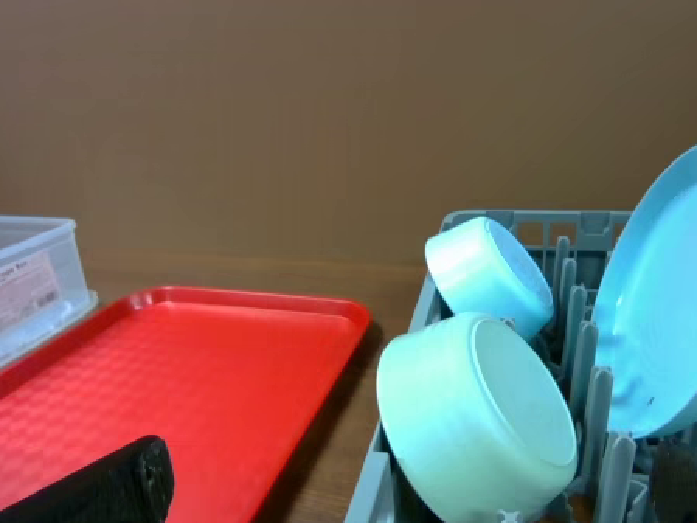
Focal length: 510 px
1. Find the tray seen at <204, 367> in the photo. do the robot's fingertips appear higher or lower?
lower
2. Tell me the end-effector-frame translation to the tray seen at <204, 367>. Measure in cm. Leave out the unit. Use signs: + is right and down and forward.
[-19.1, 19.4, 31.1]
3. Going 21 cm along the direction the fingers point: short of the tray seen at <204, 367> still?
yes
